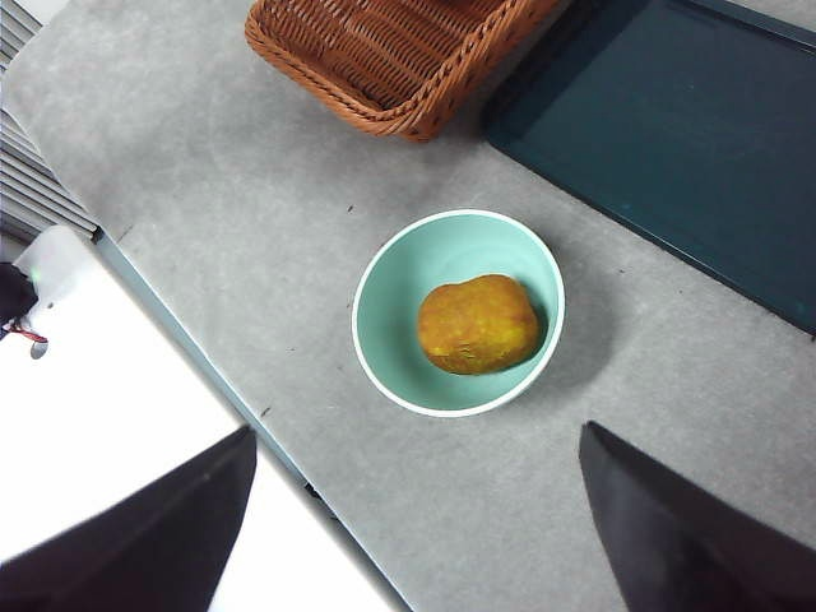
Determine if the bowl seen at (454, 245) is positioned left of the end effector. no
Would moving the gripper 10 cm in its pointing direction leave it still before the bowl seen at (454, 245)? yes
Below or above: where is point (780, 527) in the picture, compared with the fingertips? below
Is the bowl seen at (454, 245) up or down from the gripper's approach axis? down
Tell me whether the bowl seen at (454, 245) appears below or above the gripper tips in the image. above
